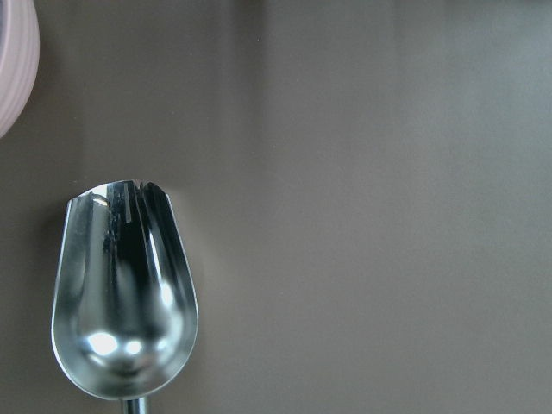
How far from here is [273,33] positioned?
298 mm

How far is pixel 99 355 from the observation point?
27.3 centimetres

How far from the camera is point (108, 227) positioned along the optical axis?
0.28m

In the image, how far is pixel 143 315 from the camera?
0.28 meters

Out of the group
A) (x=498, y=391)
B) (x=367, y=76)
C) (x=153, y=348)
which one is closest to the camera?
(x=153, y=348)

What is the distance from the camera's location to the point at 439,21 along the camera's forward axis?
305 mm

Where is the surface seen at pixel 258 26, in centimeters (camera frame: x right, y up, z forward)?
(-1.4, 13.4, 29.7)

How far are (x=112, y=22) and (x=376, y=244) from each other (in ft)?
0.85

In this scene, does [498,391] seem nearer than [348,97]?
No

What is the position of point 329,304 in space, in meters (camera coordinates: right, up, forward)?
(0.041, -0.077, 0.313)

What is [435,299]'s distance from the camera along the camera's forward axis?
31.8 cm

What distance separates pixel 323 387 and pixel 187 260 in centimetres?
14.9

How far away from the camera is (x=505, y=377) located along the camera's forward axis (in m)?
0.33

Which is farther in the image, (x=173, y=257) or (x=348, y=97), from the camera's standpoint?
(x=348, y=97)

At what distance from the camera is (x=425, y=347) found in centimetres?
32.0

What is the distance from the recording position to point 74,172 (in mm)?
295

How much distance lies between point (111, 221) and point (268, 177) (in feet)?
0.39

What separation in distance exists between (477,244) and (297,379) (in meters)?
0.18

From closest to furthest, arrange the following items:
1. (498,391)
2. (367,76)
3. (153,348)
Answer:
(153,348) < (367,76) < (498,391)

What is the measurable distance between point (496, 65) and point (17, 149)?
368 millimetres

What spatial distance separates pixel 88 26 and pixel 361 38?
0.20 metres

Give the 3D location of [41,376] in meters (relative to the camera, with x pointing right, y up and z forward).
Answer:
(-0.180, -0.130, 0.303)

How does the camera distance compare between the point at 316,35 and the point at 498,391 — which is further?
the point at 498,391
